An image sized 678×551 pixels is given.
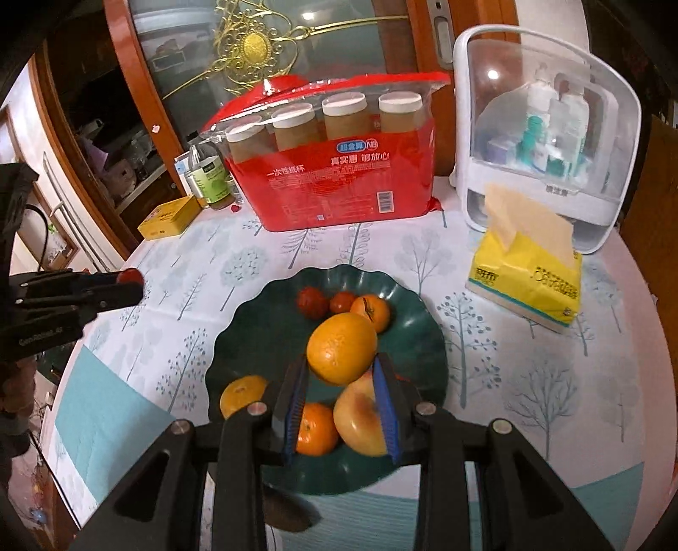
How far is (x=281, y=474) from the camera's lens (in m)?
0.179

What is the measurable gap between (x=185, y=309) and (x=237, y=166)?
23.0 cm

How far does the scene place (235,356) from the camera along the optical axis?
26.6 centimetres

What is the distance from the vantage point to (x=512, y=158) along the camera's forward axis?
9.34 inches

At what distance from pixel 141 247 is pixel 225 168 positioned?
330 mm

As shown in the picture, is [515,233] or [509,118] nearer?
[515,233]

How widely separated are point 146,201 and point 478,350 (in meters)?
1.664

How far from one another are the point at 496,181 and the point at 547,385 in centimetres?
23.1

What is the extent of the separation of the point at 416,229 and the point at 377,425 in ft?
0.933

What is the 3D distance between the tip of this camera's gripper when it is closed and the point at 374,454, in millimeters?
93

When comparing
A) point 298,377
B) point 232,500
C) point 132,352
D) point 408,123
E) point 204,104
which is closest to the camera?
point 232,500

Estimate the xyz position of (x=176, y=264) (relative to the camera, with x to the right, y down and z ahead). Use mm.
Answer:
(-329, -55, 445)

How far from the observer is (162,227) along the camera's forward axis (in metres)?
0.517

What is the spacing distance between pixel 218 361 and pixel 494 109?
1.600ft

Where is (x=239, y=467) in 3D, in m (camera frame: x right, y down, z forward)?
(-0.026, 0.045, 0.052)

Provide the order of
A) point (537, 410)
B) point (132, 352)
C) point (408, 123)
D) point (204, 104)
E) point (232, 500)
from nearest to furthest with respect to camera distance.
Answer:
point (232, 500) < point (537, 410) < point (408, 123) < point (132, 352) < point (204, 104)

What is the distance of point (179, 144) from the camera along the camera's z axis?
0.518 meters

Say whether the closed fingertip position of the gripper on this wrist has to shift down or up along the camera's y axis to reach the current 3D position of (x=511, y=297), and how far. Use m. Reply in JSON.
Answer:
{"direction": "up", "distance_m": 0.030}

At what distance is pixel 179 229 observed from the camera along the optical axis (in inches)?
20.30

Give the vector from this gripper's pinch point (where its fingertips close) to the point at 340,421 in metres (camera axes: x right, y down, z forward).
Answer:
(0.000, 0.056, 0.039)

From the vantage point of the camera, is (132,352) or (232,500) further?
(132,352)

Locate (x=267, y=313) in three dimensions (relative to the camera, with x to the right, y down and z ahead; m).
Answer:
(-0.086, 0.026, 0.297)

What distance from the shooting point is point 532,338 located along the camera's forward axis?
0.723 feet

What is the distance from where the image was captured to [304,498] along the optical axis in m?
0.175

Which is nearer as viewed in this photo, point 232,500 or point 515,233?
point 232,500

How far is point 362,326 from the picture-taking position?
0.116m

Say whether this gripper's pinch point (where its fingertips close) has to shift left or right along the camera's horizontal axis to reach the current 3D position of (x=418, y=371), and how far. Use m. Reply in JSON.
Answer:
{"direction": "right", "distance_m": 0.071}
